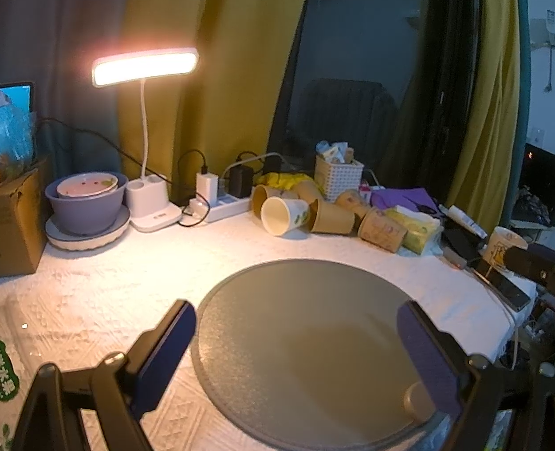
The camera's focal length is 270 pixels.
- Guess how far the mat at [305, 344] is from the lens. (in centimetres) Leave out the unit.
= 29.1
- How far into the scene is the point at [70, 221], counting from the camera in centimetres? Leave out the unit.
= 36.6
